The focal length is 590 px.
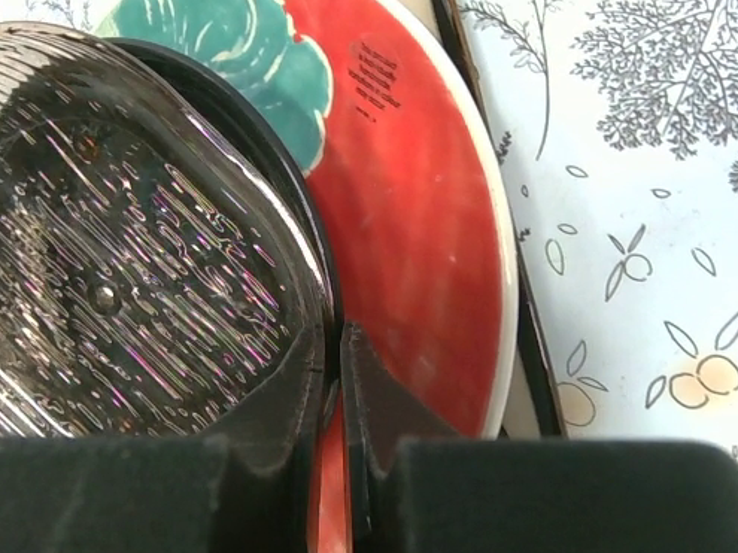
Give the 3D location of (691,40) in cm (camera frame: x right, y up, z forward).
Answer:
(7.8, 5.7, 14.3)

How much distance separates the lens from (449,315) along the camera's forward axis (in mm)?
149

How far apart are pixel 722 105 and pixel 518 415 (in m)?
0.090

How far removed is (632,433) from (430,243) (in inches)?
2.87

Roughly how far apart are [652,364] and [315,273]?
8.9cm

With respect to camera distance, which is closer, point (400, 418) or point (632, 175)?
point (400, 418)

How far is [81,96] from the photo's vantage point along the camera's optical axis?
0.153 meters

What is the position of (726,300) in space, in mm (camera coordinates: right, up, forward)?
(85, -6, 143)

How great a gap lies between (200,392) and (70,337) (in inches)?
2.10

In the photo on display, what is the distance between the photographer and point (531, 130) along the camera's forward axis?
0.165 metres

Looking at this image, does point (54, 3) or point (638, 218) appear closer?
point (638, 218)

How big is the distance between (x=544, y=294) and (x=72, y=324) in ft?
0.477

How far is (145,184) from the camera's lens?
0.526ft

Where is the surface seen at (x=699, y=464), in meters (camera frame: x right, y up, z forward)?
(0.019, -0.011, 0.035)

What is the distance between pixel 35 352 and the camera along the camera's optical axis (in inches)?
7.45

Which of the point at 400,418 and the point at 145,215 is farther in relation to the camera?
the point at 145,215

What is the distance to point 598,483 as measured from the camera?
0.034 meters

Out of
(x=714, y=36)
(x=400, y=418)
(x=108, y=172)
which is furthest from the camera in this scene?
(x=108, y=172)

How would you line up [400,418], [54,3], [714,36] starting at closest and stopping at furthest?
[400,418] < [714,36] < [54,3]

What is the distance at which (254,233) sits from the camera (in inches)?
5.81

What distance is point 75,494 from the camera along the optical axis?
32 mm

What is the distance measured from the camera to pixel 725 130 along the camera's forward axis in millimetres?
141
